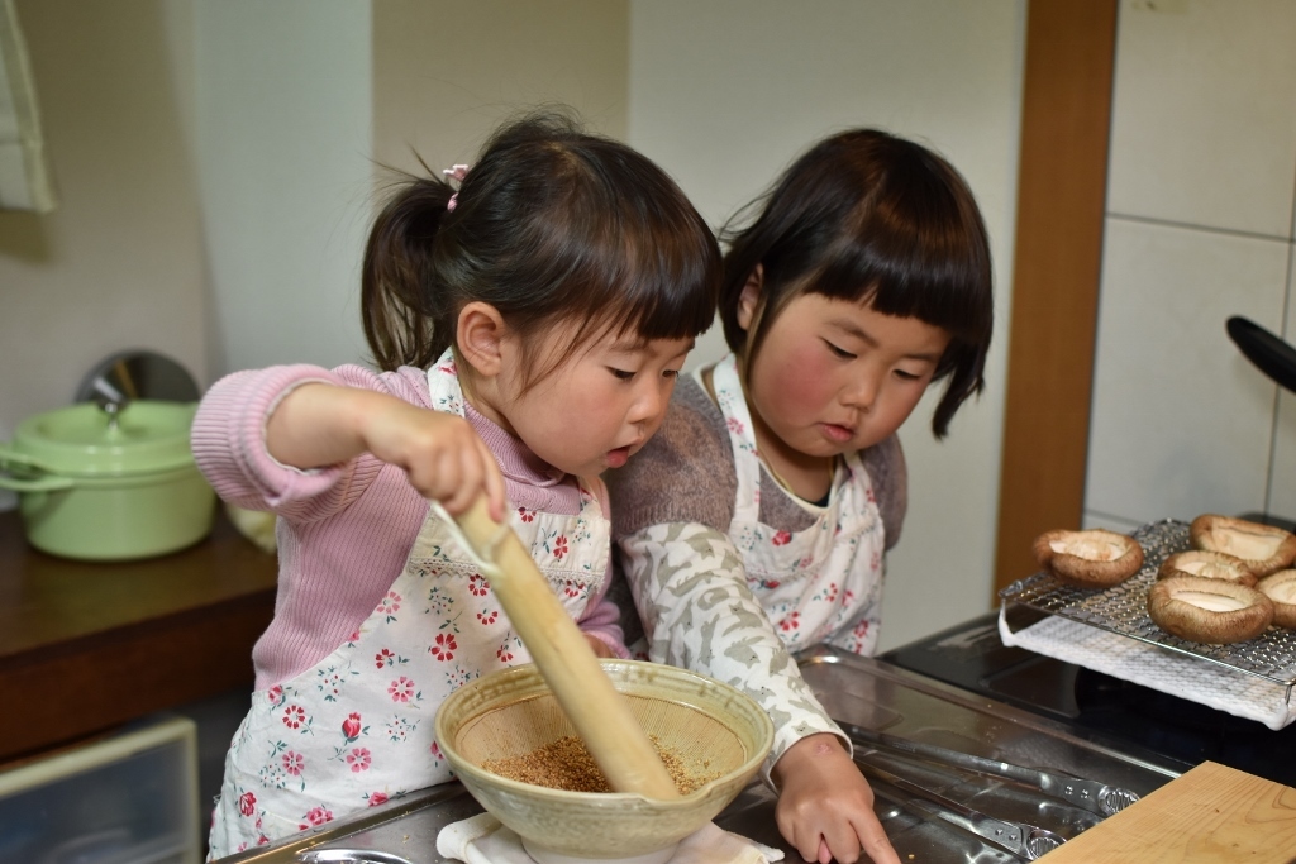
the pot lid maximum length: 0.2 m
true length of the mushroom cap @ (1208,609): 0.1 m
